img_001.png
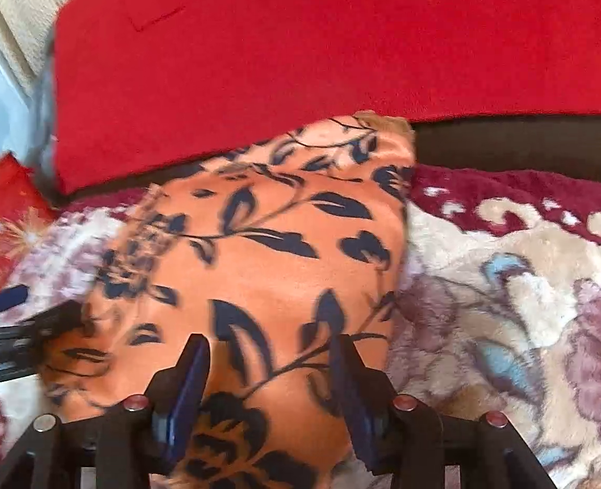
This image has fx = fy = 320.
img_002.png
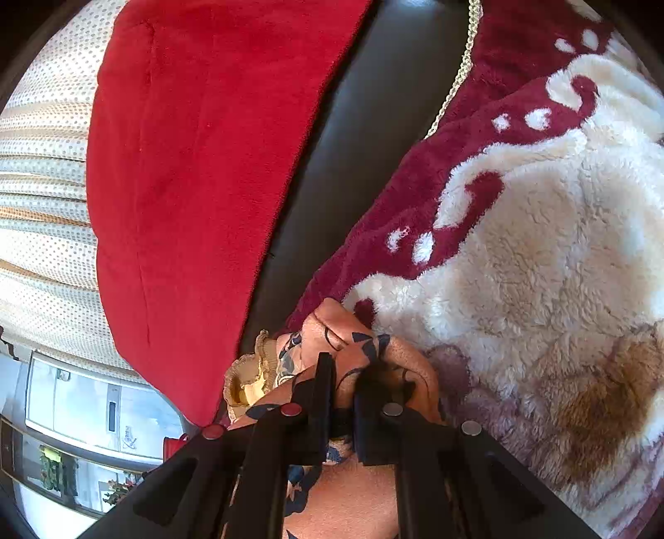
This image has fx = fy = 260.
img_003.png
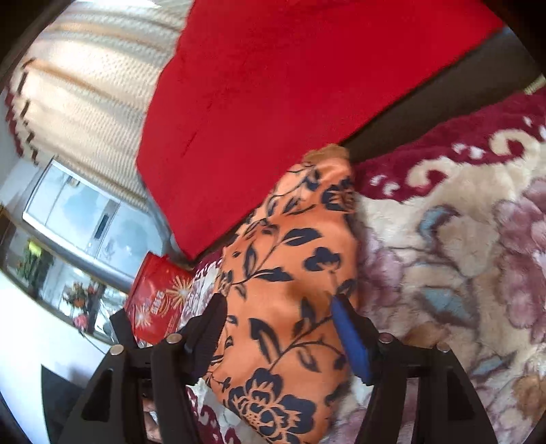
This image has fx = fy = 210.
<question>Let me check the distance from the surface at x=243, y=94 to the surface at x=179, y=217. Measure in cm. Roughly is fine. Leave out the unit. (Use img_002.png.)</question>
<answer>18</answer>
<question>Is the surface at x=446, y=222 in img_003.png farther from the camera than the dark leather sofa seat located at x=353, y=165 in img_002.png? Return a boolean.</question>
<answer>False</answer>
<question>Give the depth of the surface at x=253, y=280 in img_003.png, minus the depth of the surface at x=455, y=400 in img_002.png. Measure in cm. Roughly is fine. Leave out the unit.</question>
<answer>10</answer>
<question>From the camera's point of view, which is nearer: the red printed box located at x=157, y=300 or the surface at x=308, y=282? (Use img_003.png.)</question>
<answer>surface at x=308, y=282</answer>
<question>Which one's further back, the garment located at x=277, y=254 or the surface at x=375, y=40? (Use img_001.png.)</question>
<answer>surface at x=375, y=40</answer>
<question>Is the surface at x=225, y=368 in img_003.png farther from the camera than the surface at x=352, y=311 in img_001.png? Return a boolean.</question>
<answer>True</answer>
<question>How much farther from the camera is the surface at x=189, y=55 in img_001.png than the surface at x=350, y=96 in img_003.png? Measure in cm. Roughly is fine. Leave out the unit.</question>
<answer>16</answer>
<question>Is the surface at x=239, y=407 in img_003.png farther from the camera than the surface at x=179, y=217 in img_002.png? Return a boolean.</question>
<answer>False</answer>
